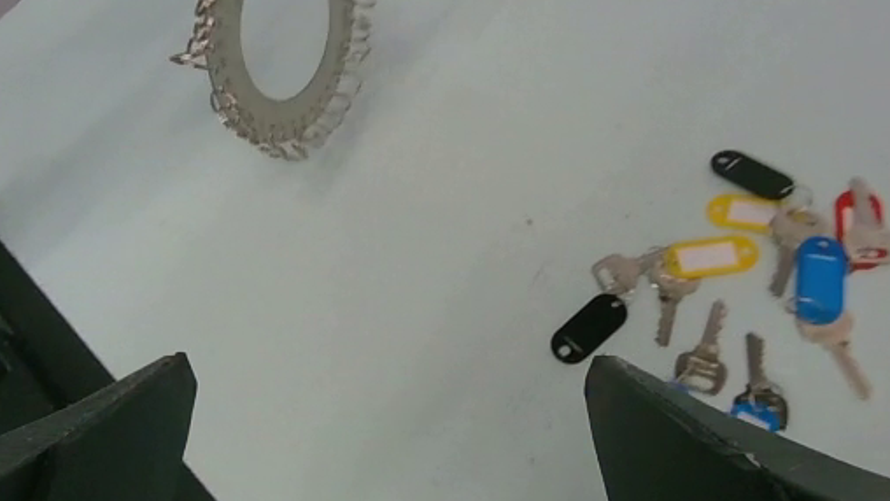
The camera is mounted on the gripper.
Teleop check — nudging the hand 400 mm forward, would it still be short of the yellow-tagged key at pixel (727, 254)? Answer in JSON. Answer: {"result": false}
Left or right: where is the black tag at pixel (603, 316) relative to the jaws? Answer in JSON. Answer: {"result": "right"}
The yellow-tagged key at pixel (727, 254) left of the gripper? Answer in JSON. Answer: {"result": false}
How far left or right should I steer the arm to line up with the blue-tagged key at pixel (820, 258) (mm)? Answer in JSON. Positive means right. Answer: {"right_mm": 223}
